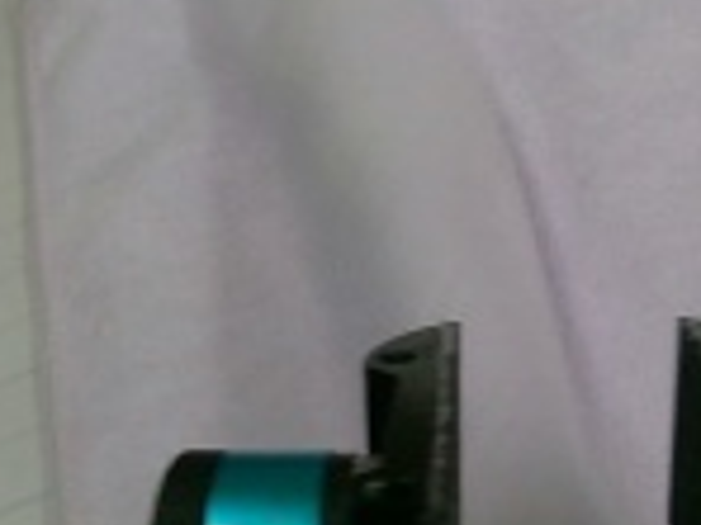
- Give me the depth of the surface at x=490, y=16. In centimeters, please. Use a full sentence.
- The camera is separated from the surface at x=490, y=16 by 31.4 centimetres.
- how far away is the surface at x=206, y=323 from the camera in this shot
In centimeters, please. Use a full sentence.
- The distance from the camera to the surface at x=206, y=323 comes out to 25.8 centimetres.
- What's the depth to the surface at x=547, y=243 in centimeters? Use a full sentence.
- Relative to the camera, the surface at x=547, y=243 sits at a depth of 24.4 centimetres.
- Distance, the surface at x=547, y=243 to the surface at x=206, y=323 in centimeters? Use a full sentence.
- The surface at x=547, y=243 and the surface at x=206, y=323 are 8.5 centimetres apart.
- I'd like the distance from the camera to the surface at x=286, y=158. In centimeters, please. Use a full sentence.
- Measured from the camera, the surface at x=286, y=158 is 29.4 centimetres away.
